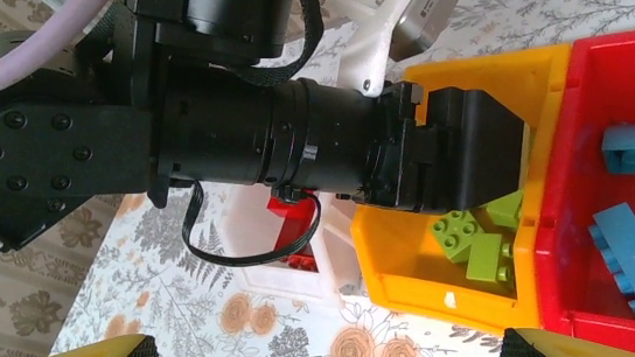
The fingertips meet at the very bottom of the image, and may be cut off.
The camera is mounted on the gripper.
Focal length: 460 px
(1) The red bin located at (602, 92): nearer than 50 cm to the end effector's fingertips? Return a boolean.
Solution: true
